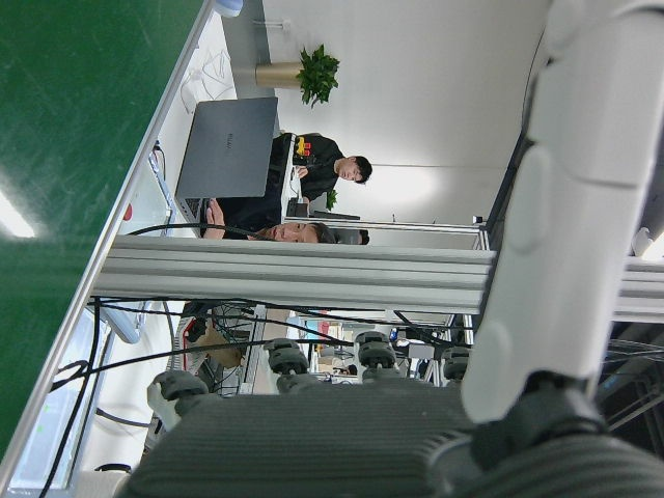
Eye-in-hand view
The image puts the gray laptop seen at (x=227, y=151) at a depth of 119.9 cm.
